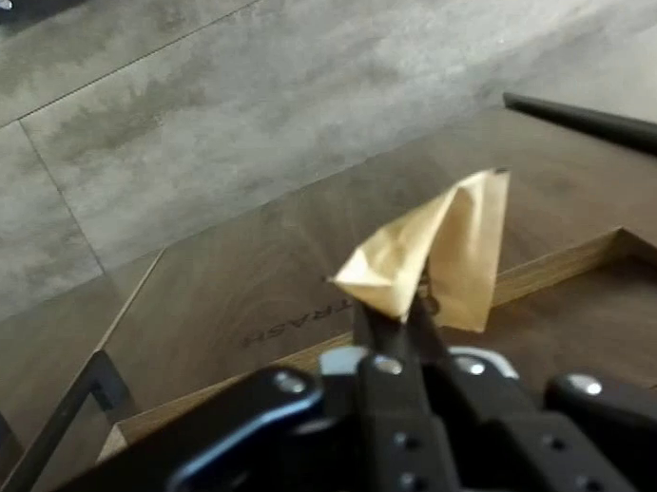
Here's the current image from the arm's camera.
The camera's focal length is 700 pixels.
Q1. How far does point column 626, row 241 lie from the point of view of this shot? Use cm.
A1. Approximately 42.4 cm.

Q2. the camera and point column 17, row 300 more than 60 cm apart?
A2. yep

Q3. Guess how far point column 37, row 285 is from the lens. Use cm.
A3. That's 107.4 cm.

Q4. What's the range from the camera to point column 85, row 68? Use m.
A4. Around 0.989 m.

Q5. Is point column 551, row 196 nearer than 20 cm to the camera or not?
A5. nope

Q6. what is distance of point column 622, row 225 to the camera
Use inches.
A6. About 16.9 in from the camera.

